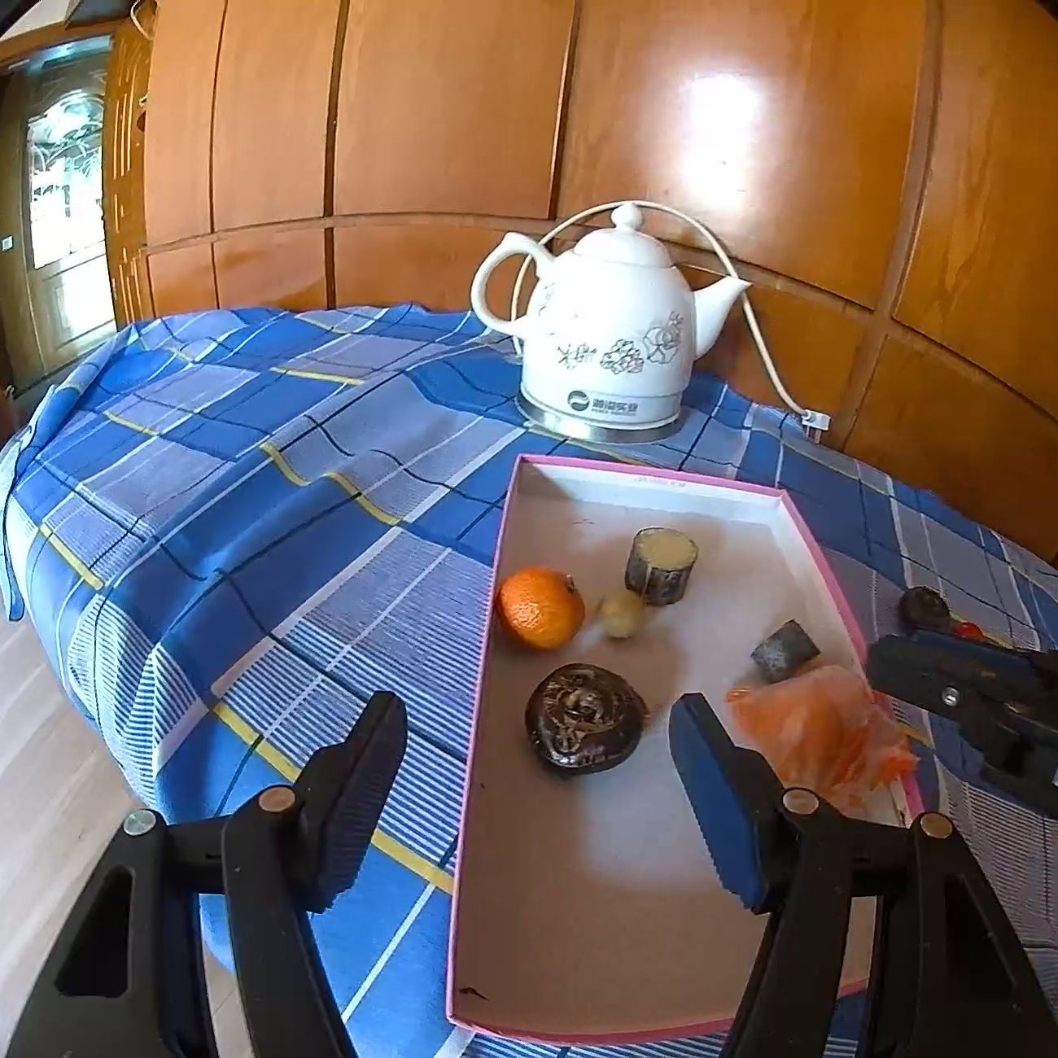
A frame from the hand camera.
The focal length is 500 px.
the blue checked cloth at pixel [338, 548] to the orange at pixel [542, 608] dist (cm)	13.6
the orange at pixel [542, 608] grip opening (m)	0.035
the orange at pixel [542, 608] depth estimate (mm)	213
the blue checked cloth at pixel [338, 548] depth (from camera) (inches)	10.9
